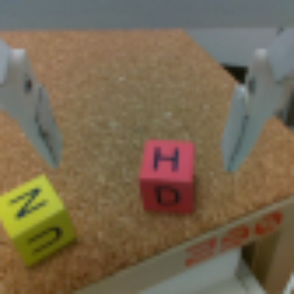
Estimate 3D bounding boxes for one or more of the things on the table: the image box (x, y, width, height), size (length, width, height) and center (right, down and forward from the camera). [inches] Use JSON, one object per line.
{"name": "red letter cube", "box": [140, 140, 56, 74], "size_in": [1.4, 1.4, 1.4], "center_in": [0.6, 0.9, 10.2]}

